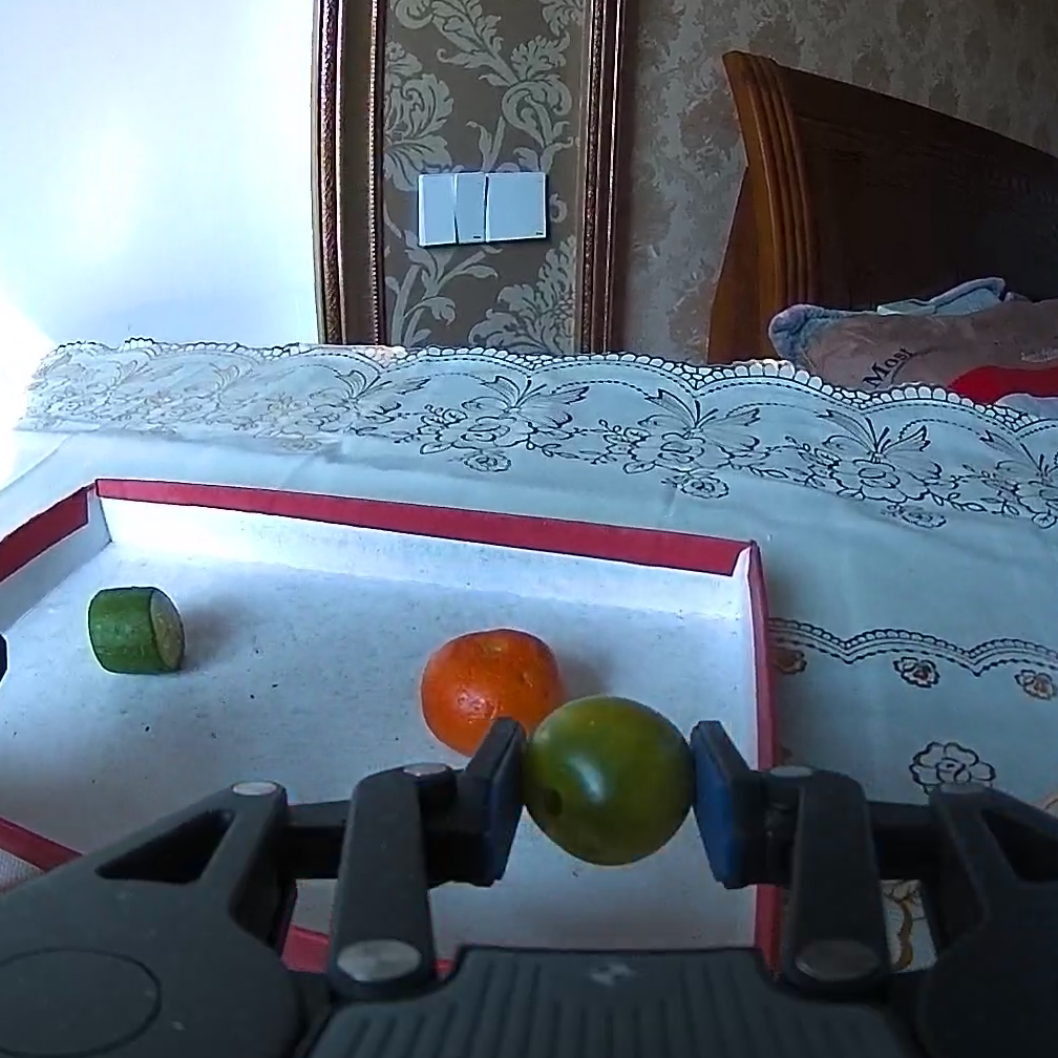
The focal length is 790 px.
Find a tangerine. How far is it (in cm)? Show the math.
Pixel: (501, 674)
Opposite edges: (422, 709), (557, 664)
Size in pixels = sqrt((557 - 422)^2 + (709 - 664)^2) = 142 px
Actual size ≈ 4.4 cm
Distance = focal length * actual size / size in pixels = 790 * 4.4 / 142 = 24.5 cm
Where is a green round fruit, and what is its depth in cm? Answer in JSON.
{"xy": [611, 778], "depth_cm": 12.6}
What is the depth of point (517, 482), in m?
0.426
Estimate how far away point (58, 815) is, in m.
0.198
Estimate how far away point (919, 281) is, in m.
1.375
